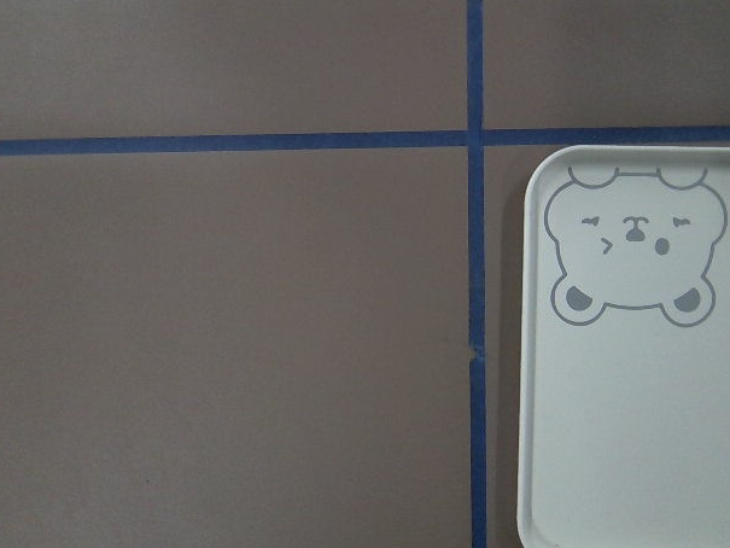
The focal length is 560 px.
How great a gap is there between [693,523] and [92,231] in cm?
42.8

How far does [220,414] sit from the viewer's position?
0.366 metres

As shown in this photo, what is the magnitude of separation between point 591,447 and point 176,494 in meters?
0.269

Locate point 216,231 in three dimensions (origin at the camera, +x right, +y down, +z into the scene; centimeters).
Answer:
(-9.5, -2.8, 36.2)

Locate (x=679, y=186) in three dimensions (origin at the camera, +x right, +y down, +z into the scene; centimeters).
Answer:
(19.5, -5.4, 34.5)

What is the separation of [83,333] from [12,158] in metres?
0.123

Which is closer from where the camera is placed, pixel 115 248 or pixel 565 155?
pixel 565 155

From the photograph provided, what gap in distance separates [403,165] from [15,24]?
26.7 cm

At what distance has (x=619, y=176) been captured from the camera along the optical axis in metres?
0.347

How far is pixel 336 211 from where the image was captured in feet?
1.174

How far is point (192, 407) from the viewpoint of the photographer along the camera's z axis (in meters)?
0.367

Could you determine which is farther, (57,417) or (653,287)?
(57,417)

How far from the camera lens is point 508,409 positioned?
357 mm

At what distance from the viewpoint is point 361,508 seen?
36.3 cm

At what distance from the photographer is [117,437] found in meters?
0.370

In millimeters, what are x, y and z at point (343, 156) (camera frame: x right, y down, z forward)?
(-14, -75, 356)

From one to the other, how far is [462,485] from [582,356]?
112 mm

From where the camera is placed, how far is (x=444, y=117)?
0.352m

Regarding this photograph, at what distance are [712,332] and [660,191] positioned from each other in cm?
9.4

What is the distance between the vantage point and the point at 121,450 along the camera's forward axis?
370 mm
